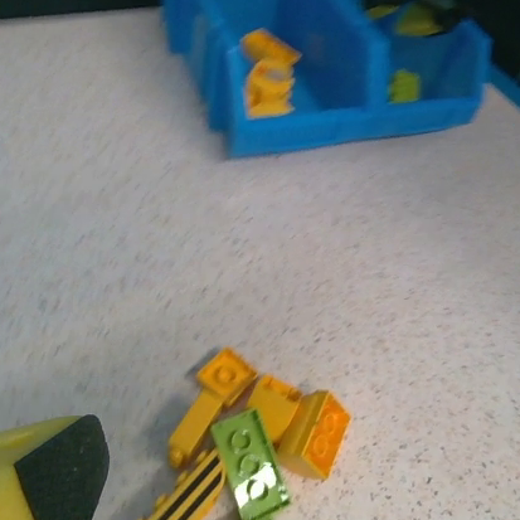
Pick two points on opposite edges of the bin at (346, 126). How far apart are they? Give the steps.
Physical size ≈ 33.9 cm
Edges: (185, 59), (489, 59)
Size in pixels = 489 − 185 = 304 px
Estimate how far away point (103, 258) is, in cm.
38.2
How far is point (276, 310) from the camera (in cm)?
39.7
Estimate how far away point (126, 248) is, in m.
0.393
